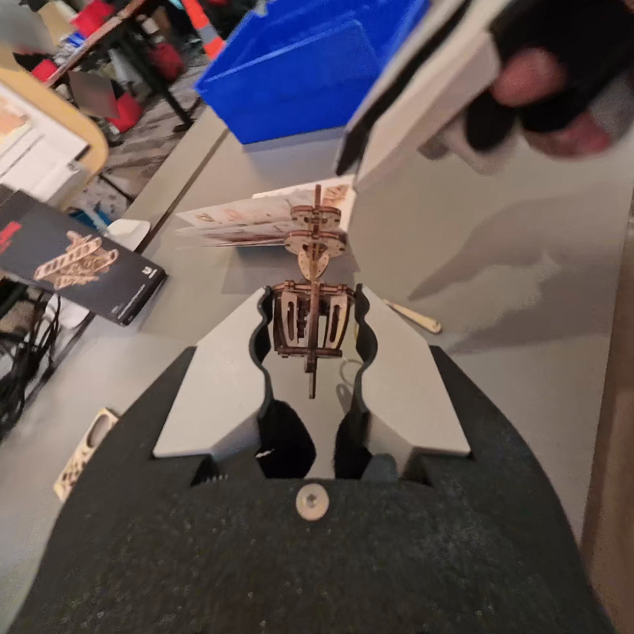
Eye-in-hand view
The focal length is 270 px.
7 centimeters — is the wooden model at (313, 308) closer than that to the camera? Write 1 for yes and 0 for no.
0
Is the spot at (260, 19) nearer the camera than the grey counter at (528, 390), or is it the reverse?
the grey counter at (528, 390)
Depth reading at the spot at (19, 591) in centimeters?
25.0 centimeters
